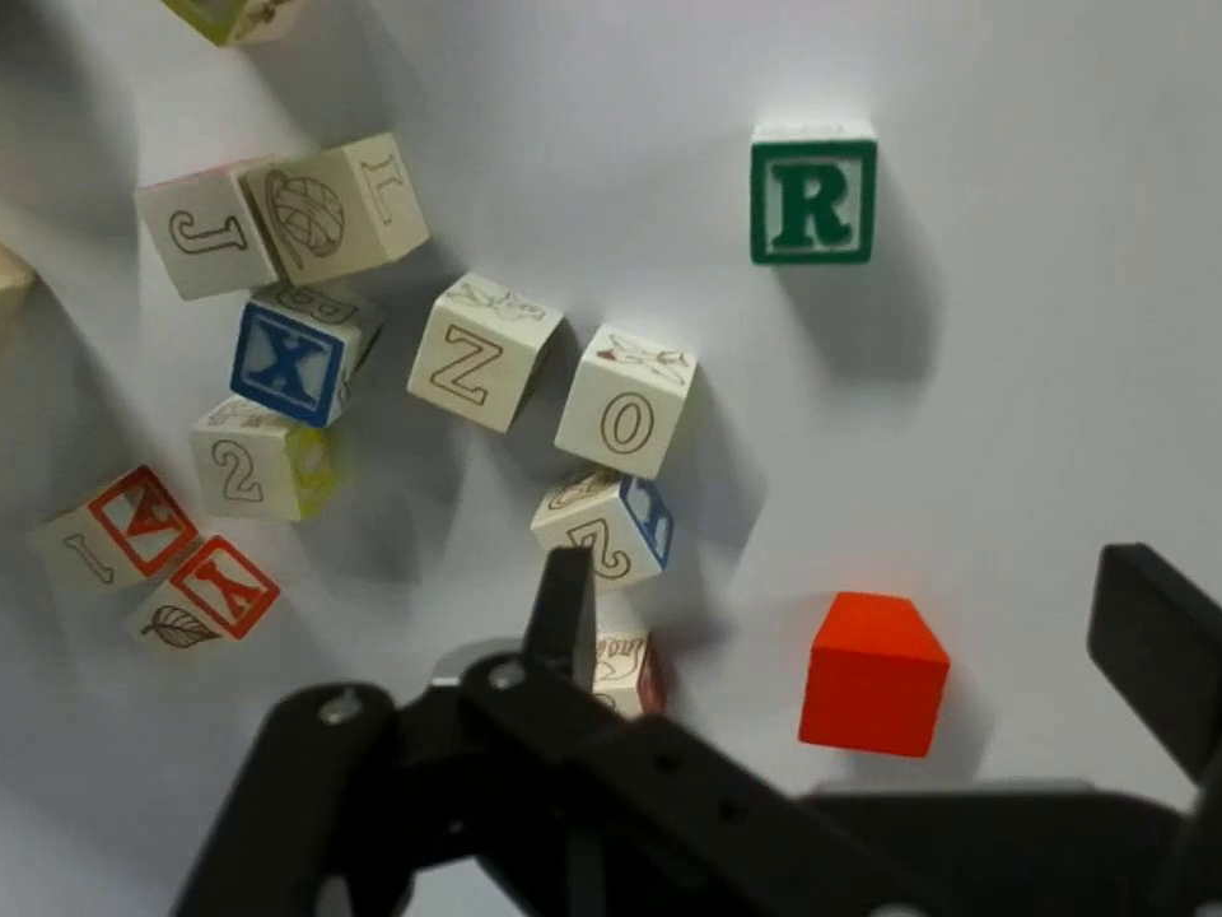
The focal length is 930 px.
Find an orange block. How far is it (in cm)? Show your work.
Location: (872, 682)
Edge pixels: (866, 752), (890, 595)
Size in pixels = sqrt((890 - 866)^2 + (752 - 595)^2) = 159 px
True size: about 4.9 cm
Depth = focal length * true size / size in pixels = 930 * 4.9 / 159 = 28.7 cm
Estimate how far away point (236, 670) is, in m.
0.363
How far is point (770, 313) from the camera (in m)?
0.271
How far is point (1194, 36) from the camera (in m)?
0.226
